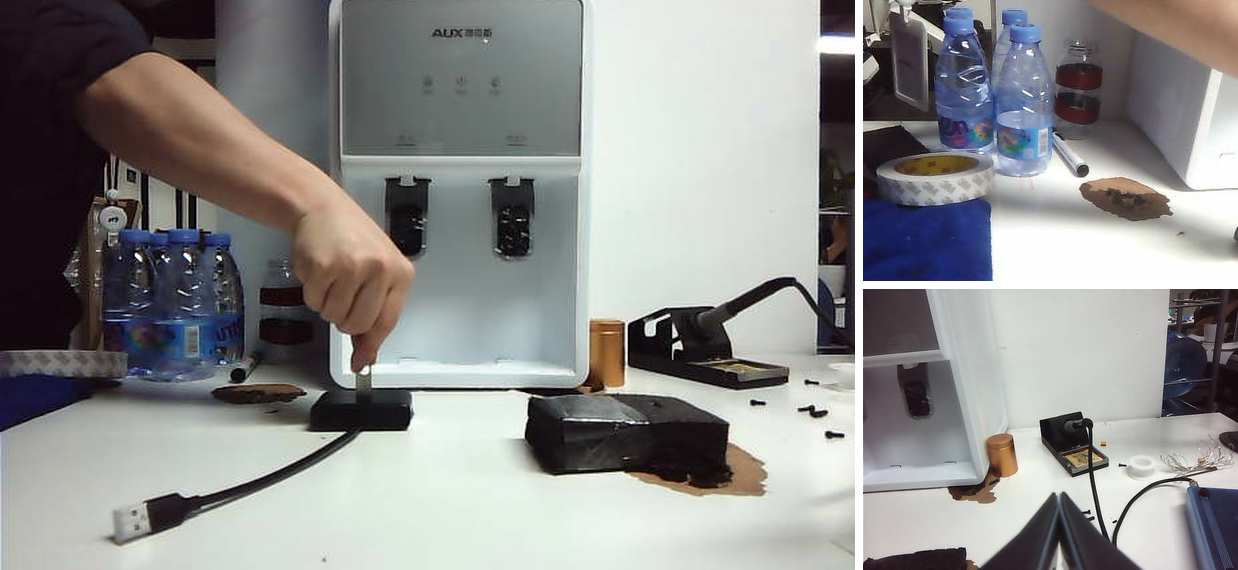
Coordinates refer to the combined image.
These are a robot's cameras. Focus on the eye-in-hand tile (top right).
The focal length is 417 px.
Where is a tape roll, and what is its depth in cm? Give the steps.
Pixel: (937, 178)
Endpoints: (879, 185), (992, 173)
Span in pixels = √((992 - 879)² + (185 - 173)²) = 114 px
Physical span ≈ 10.6 cm
Depth = focal length × physical span / span in pixels = 417 × 10.6 / 114 = 38.8 cm
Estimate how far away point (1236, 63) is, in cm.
28.0
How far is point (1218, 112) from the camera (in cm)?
46.6
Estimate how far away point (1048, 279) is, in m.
0.340
